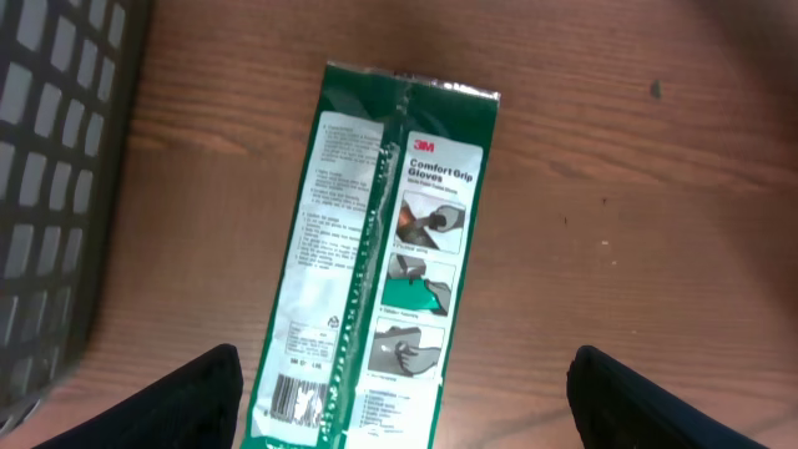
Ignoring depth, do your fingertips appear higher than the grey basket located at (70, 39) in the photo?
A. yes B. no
B

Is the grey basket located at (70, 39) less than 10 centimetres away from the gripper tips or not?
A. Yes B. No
B

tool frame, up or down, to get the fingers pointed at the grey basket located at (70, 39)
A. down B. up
B

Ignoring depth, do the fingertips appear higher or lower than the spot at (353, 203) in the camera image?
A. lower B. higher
A

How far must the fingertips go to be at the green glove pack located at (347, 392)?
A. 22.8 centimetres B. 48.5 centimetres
A

